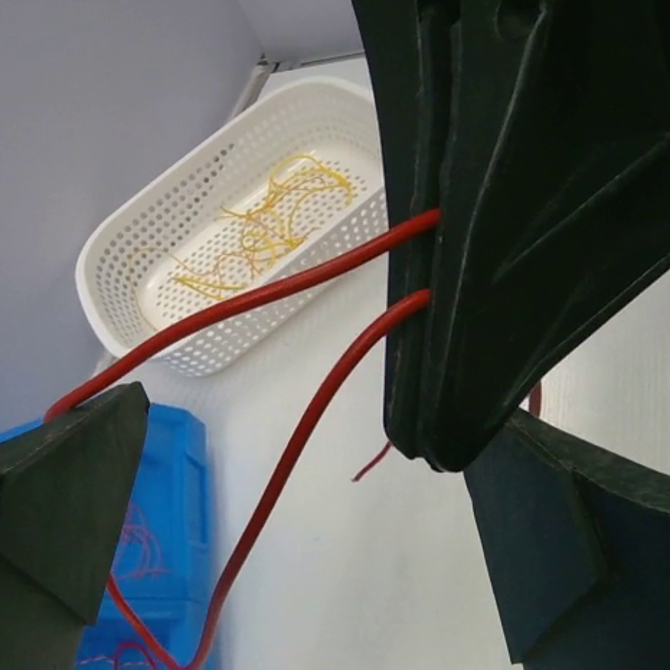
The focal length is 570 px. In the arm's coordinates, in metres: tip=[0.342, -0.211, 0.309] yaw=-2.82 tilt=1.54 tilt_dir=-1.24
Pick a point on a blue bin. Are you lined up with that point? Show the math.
Blue bin: at (180, 529)
Spot straight below the gripper: (487, 605)
Gap right in the picture ≈ -0.205 m
Gap up in the picture ≈ 0.058 m
Picture right, in the arm's axes = (cos(yaw), sin(yaw)) = (cos(-2.82), sin(-2.82)) = (-0.949, -0.316)
Picture up, in the arm's axes = (-sin(yaw), cos(yaw)) = (0.316, -0.949)
Move = gap right × picture right + gap up × picture up = -0.205 × (-0.949, -0.316) + 0.058 × (0.316, -0.949) = (0.213, 0.010) m
Target = tip + move = (0.342, -0.211) + (0.213, 0.010) = (0.555, -0.201) m
Length of the move = √(0.213² + 0.010²) = 0.213 m
Lined up (within 0.02 m)? 0.213 ≥ 0.02, so no
